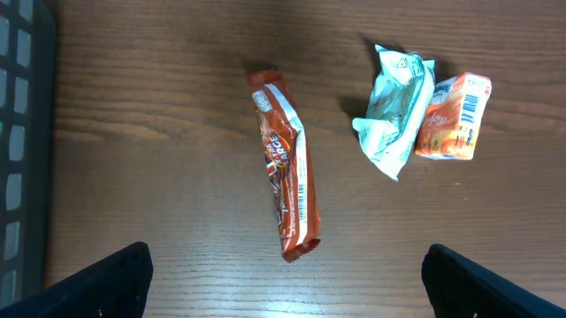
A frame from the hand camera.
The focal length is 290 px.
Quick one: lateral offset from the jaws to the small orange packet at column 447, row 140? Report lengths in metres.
From here, 0.141 m right.

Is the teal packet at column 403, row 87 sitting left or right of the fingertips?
My answer: right.

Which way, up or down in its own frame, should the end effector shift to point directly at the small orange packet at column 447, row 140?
It's down in the gripper's frame.

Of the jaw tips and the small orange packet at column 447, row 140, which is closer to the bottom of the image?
The jaw tips are nearer the bottom of the image than the small orange packet at column 447, row 140.

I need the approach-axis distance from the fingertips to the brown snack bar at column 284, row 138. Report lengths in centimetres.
Around 16.7 cm to go.

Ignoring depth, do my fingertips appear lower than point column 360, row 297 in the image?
No.

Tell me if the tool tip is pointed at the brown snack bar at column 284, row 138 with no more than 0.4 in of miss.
No

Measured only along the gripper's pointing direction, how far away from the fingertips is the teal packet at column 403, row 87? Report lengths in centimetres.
About 18.8 cm along the axis.

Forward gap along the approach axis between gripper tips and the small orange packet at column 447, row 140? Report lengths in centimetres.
About 16.0 cm.

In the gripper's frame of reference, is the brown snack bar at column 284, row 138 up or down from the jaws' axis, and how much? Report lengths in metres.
Shift 0.023 m down.

